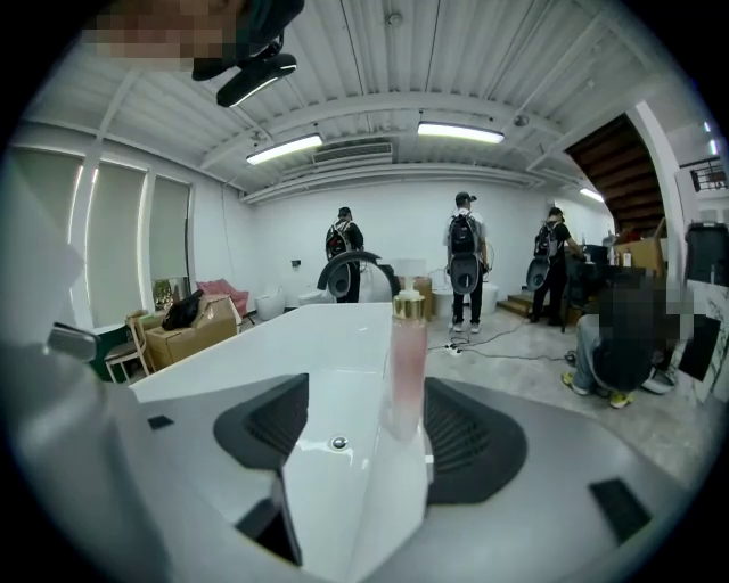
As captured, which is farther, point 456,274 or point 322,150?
point 322,150

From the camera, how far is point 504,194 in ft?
8.880

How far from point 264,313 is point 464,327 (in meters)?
3.425

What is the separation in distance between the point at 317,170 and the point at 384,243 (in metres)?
1.819

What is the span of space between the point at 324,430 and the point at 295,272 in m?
3.330

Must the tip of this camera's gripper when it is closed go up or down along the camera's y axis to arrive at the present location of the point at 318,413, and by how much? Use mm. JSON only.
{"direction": "down", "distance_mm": 561}

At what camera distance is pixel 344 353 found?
46.87 inches

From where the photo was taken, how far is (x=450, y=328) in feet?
6.779

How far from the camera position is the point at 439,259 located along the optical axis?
10.219 feet

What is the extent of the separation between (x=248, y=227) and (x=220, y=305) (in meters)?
2.728

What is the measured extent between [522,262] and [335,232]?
148.85 inches

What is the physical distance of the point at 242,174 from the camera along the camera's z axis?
2.552 m

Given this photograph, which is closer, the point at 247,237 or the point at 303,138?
the point at 303,138

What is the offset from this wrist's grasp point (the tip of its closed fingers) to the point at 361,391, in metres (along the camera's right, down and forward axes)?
(-0.019, 0.538, 0.818)

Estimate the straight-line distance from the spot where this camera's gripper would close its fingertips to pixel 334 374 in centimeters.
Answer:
114.3

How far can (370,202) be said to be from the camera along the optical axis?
3.119 metres

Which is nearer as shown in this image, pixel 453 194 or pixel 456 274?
pixel 456 274

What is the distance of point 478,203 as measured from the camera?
9.283ft

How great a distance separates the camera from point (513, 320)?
83.51 inches

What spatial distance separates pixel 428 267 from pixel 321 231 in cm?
223.7

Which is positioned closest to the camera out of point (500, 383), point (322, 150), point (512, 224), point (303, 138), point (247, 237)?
point (500, 383)

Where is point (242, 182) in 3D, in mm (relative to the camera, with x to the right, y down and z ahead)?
(-2540, -2217, 2712)

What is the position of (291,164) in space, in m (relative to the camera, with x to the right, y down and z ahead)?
(-1.399, -2.358, 2.622)

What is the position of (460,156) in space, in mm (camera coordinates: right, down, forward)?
(1792, -2548, 2511)

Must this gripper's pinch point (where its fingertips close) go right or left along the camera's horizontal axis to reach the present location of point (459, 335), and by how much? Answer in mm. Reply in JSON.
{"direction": "right", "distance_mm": 1134}

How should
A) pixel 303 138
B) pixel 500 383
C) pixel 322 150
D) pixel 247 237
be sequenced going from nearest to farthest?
pixel 500 383
pixel 303 138
pixel 322 150
pixel 247 237

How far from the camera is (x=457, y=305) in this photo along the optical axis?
1929 mm
